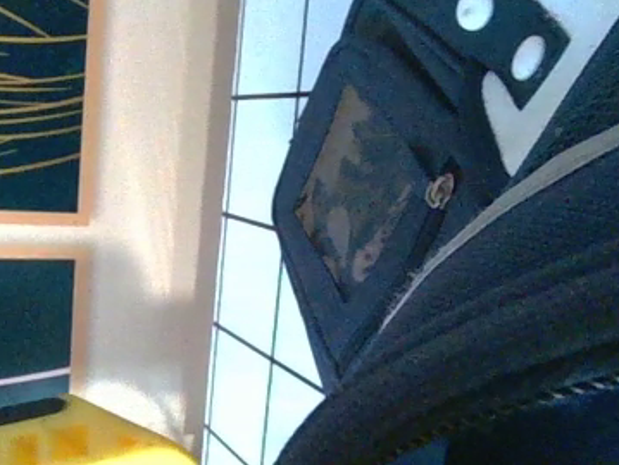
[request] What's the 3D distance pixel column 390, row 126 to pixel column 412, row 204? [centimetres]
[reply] 3.8 cm
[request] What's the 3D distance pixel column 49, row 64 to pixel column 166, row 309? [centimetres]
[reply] 24.9 cm
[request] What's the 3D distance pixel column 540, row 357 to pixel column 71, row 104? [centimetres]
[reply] 59.4 cm
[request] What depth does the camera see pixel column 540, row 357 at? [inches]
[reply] 2.0 in
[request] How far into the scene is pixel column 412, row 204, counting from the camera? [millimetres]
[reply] 283 mm
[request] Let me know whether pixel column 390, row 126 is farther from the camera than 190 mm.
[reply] Yes
